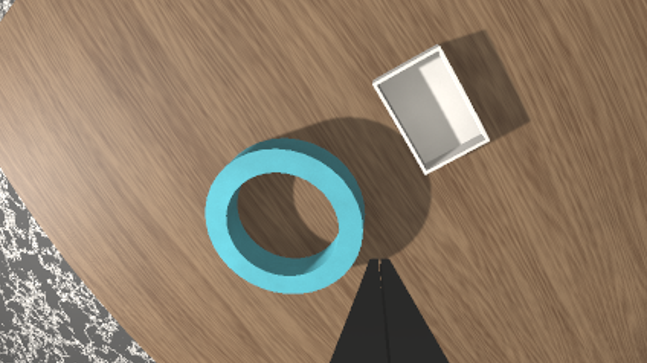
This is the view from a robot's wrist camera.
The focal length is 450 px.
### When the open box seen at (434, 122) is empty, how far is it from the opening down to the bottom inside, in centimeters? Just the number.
1.4

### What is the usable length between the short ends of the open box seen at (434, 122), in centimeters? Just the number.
6.1

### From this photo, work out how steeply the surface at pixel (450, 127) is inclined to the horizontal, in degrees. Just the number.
0

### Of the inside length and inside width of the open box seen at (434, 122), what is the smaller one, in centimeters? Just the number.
4.2

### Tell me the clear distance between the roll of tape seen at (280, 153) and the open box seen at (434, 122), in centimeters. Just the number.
4.3

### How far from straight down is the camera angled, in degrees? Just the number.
23

